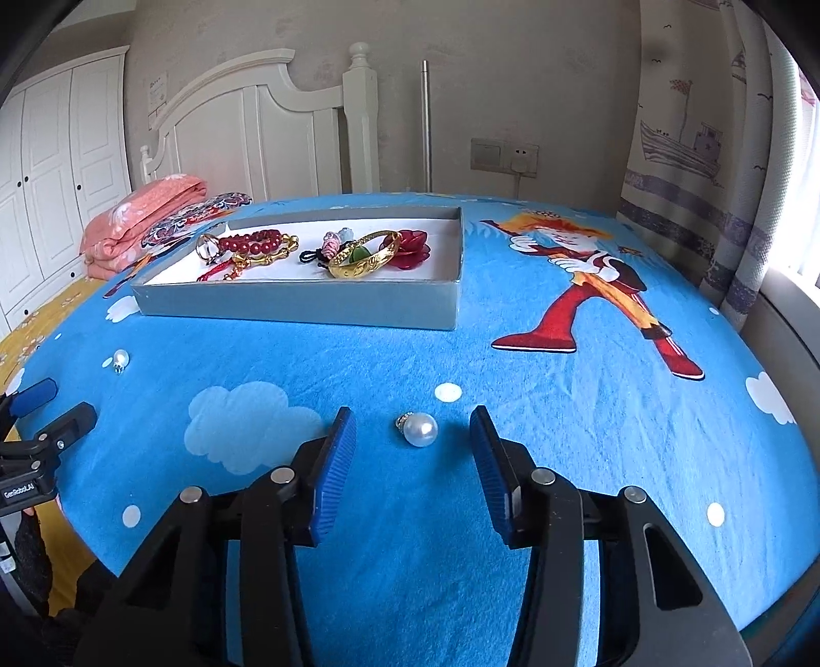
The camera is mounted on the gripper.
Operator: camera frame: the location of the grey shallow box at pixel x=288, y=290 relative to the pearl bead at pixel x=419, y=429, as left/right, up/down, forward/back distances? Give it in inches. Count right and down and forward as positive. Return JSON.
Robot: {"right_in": -3.1, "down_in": -2.6, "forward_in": 2.5}
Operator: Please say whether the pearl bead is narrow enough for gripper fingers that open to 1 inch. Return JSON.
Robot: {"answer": true}
